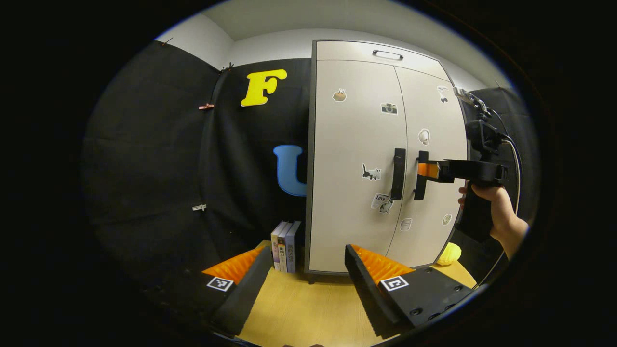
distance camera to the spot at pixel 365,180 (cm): 38
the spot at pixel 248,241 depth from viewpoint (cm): 92
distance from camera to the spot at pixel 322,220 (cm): 42
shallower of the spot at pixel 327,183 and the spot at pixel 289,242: spot at pixel 327,183
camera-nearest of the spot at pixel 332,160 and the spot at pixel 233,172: spot at pixel 332,160
